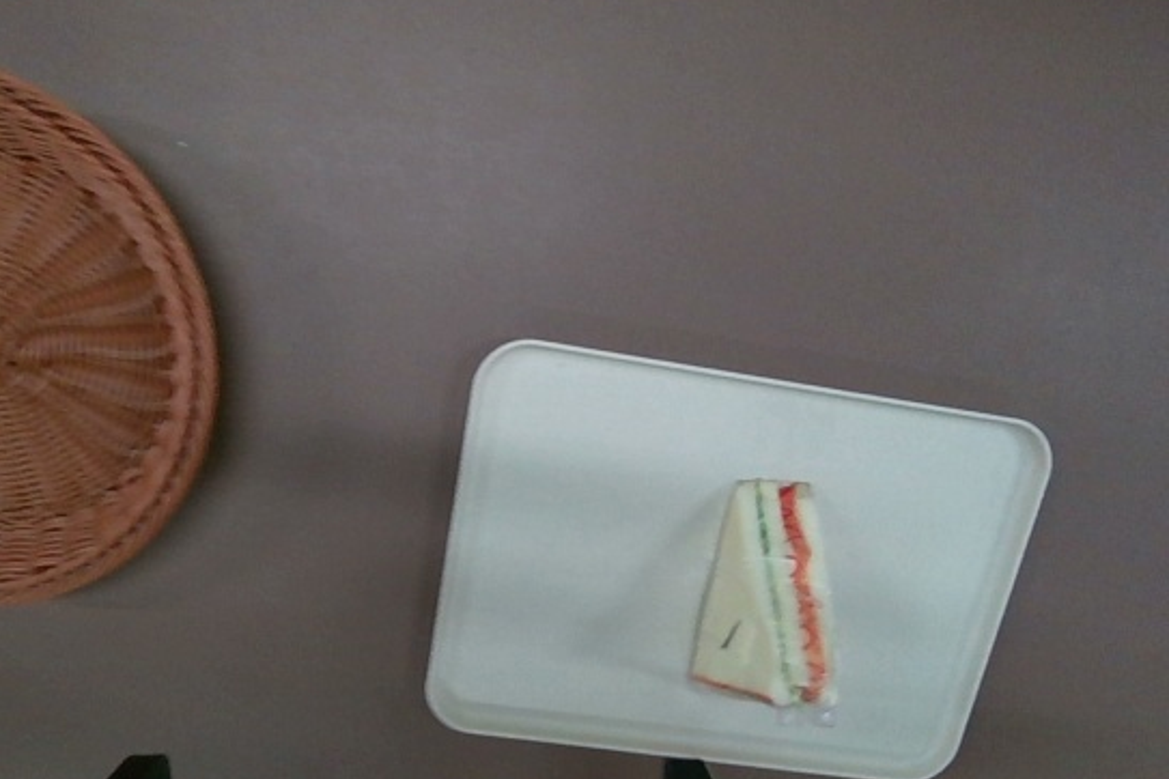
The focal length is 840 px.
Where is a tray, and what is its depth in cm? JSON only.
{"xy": [601, 457], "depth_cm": 53.2}
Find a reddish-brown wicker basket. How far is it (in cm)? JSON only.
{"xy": [3, 349], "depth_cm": 48.9}
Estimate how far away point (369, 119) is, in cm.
47.9
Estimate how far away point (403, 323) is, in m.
0.508
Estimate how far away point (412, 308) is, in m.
0.506
